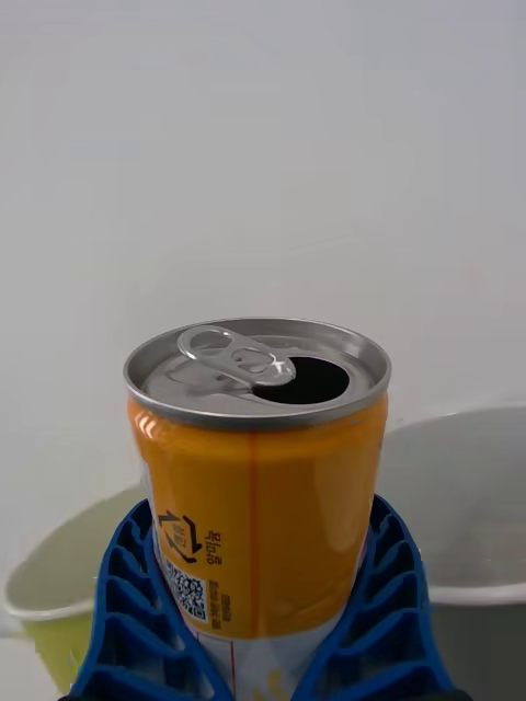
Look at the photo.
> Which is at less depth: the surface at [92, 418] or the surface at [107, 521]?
the surface at [107, 521]
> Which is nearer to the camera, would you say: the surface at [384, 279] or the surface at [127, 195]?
the surface at [384, 279]
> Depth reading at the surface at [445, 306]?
approx. 32.3 cm
